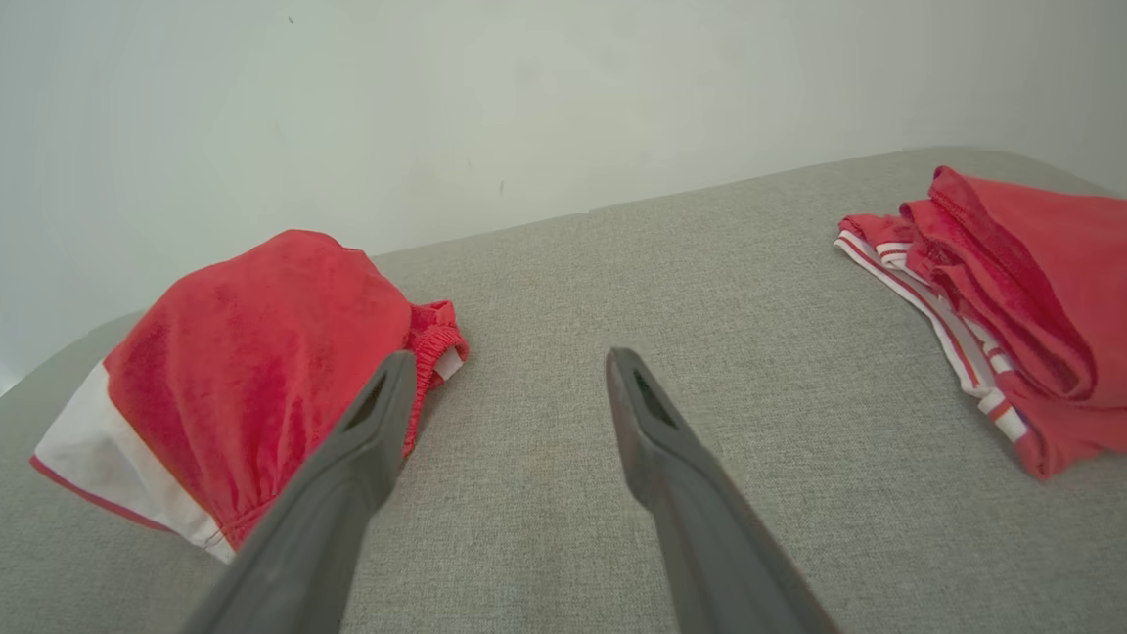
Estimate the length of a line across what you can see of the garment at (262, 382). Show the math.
Physical size ≈ 15.9 cm
Opposite edges: (176, 531), (342, 246)
Size in the image = √((342 − 176)² + (531 − 246)²) = 330 px
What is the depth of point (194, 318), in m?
0.21
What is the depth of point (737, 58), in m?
0.50
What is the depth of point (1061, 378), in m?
0.17
